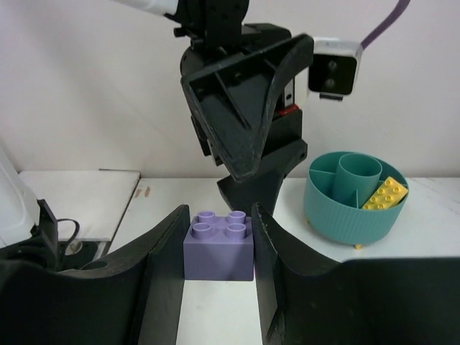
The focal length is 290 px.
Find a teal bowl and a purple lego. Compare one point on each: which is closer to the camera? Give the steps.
Teal bowl: at (343, 223), depth ~ 40.9 cm
Purple lego: at (218, 242), depth ~ 12.1 cm
Compare the depths: 12.1 < 40.9
Closer: purple lego
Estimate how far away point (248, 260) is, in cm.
12.1
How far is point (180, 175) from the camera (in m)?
0.623
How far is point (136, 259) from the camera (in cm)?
7.8
